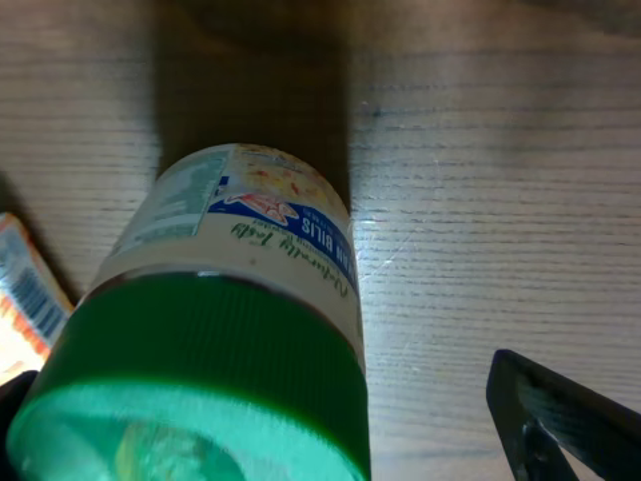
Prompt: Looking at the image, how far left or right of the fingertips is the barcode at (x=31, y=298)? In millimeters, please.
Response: Roughly 81 mm to the left.

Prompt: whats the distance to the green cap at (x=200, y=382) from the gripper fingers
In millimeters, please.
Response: It's 37 mm.

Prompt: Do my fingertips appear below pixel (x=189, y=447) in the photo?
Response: No.

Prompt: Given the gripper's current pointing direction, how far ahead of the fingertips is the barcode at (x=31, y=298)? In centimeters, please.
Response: Approx. 6 cm.

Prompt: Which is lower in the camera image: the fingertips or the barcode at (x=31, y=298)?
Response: The fingertips are lower in the camera image.

